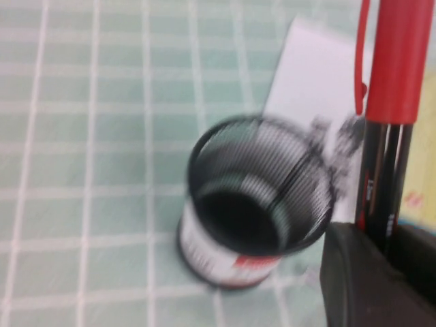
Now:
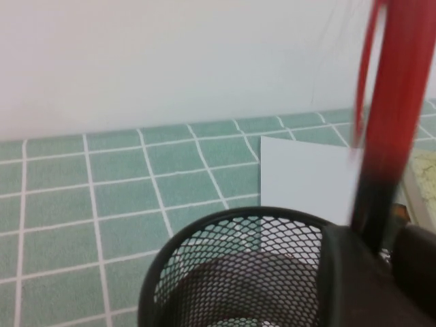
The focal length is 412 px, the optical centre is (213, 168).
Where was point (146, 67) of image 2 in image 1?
out of view
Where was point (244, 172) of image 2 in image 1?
[265, 87]
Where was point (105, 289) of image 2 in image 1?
[147, 156]
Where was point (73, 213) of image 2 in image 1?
[130, 95]
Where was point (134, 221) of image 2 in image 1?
[173, 111]
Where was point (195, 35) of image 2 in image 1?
out of view
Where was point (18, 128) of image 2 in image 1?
[93, 10]
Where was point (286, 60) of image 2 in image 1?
out of view
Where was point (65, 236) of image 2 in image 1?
[123, 112]
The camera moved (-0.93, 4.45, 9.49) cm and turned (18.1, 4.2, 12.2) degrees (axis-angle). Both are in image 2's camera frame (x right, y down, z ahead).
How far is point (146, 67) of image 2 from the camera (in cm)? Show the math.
Same point in image 1: out of view, so can't triangulate
Depth ≈ 36.6 cm
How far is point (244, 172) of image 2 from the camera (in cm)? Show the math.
Same point in image 1: (265, 87)
Lens distortion: small
With the camera's turn undone = (265, 87) rotated by (-18.1, -4.2, -12.2) degrees = (230, 212)
Parallax in y = 212 − 172 = 40 px
Pixels from centre = 212 − 168 = 44 px
Depth = (focal length × move down − pixels from centre × move ahead) ÷ parallax = (412 × 4.45 − 44 × 9.49) ÷ 40 = (1833.4 − 417.56) ÷ 40 = 1415.84 ÷ 40 = 35.4 cm
